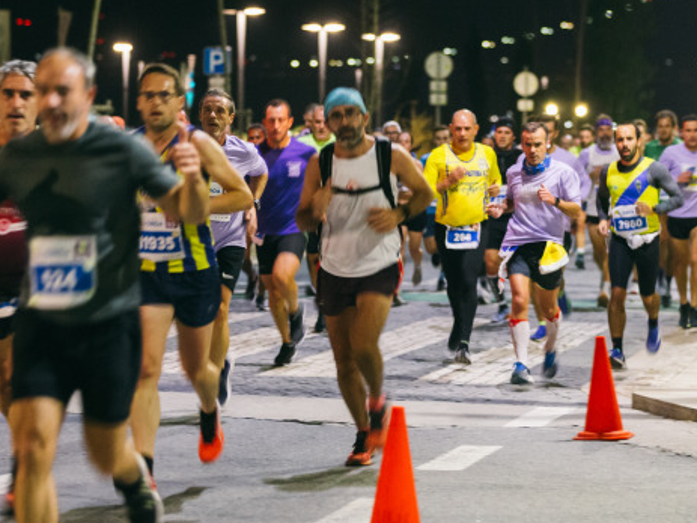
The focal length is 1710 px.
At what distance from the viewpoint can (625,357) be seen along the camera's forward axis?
14.3 m

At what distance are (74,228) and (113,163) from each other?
0.26 meters

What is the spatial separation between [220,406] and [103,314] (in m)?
5.29

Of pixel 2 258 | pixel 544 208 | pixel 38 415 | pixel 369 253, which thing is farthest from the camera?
pixel 544 208

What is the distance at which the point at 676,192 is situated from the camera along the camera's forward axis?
14.1 meters

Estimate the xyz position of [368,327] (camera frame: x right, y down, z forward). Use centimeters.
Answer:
(10, 34, 877)

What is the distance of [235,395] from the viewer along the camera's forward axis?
1167cm

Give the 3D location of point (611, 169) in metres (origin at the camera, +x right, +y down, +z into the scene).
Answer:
(2.20, -0.77, 14.29)

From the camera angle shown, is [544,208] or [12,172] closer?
[12,172]

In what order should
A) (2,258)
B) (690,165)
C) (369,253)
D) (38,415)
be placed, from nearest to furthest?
(38,415) < (2,258) < (369,253) < (690,165)

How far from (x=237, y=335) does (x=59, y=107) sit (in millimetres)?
10140

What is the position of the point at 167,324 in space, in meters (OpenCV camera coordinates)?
(-0.86, 0.30, 8.10)

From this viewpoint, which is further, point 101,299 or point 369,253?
point 369,253

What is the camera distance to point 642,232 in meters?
13.6

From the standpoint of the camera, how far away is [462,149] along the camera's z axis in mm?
13969

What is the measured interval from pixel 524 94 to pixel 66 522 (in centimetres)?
3528

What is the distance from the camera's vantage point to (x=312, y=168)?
29.7ft

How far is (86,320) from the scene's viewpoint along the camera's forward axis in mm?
5613

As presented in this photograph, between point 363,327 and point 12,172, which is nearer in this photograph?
point 12,172

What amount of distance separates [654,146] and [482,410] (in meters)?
11.0

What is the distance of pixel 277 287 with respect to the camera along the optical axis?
1332 centimetres

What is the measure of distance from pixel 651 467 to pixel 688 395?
2461 millimetres

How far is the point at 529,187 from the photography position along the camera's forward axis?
42.5 ft
